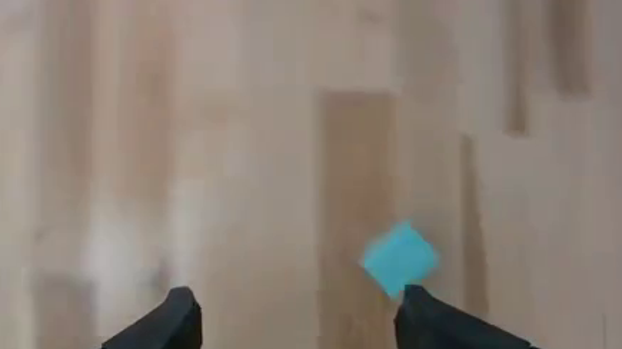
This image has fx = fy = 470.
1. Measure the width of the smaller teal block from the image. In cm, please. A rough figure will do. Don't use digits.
four centimetres
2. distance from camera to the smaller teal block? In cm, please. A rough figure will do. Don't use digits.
twenty-seven centimetres
